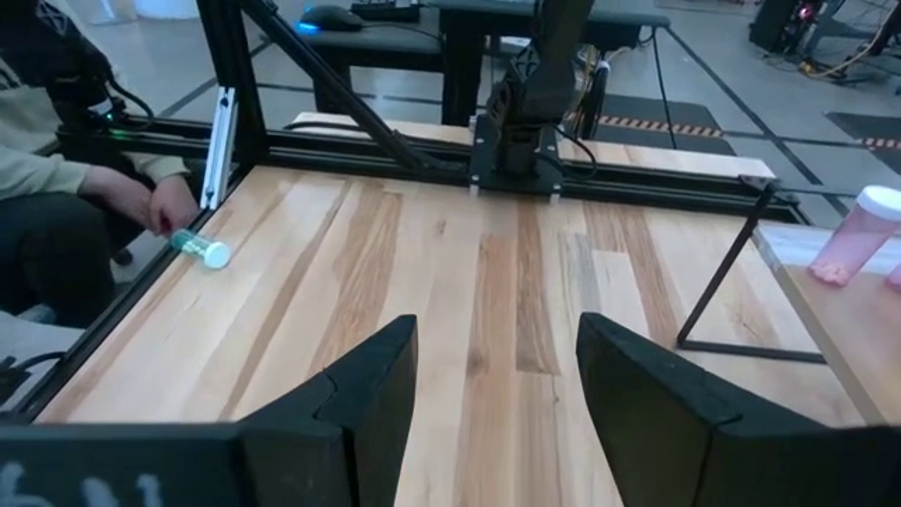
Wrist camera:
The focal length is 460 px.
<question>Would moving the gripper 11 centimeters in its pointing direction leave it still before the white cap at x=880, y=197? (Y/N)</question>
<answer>Y</answer>
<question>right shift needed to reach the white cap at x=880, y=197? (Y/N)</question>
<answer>Y</answer>
